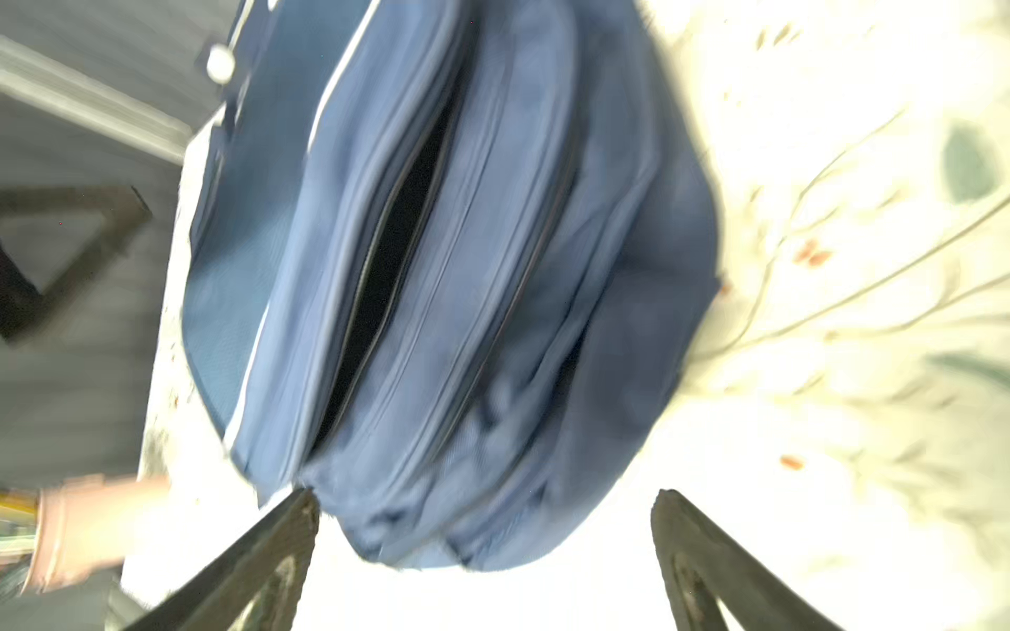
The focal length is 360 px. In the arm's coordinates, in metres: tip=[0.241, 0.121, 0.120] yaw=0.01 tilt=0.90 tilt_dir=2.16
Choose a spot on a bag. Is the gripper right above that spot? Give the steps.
Bag: at (450, 287)
Going straight down, the gripper lands at: (582, 466)
Gap right in the picture ~ -0.018 m
Gap up in the picture ~ 0.063 m
Picture right, in the arm's axes = (cos(yaw), sin(yaw)) = (cos(0.01), sin(0.01)) = (1.000, 0.010)
Picture up, in the arm's axes = (-sin(yaw), cos(yaw)) = (-0.010, 1.000)
Move = gap right * picture right + gap up * picture up = -0.018 * (1.000, 0.010) + 0.063 * (-0.010, 1.000) = (-0.019, 0.063) m
Goal = tip + move = (0.241, 0.121) + (-0.019, 0.063) = (0.222, 0.184) m
Distance to move = sqrt((-0.019)**2 + 0.063**2) = 0.066 m
Lined up (within 0.02 m)? 0.066 >= 0.02, so no
